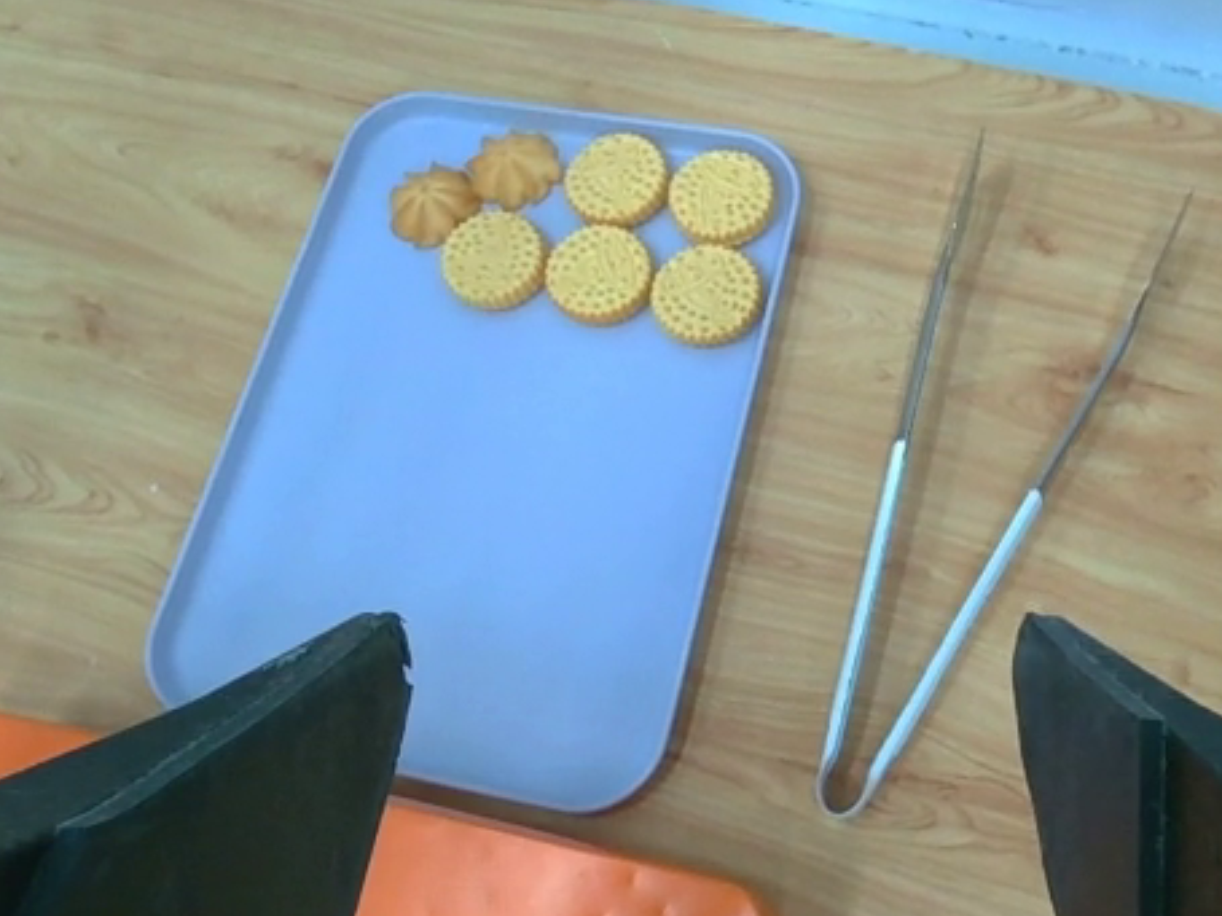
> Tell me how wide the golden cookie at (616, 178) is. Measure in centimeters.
4.7 cm
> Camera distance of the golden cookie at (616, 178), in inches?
20.7 in
